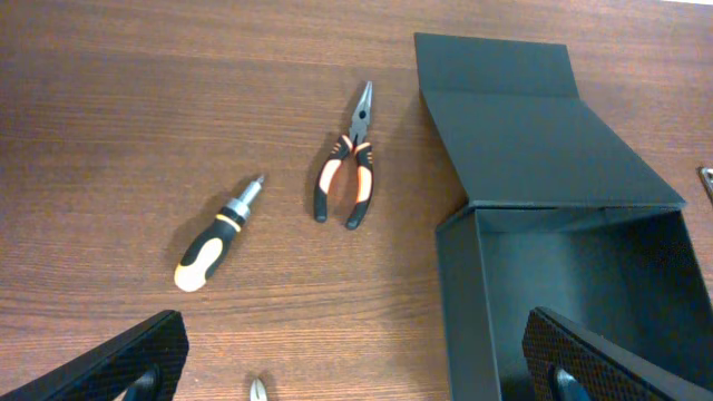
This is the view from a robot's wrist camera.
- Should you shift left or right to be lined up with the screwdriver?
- Left
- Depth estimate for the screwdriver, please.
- About 0.295 metres
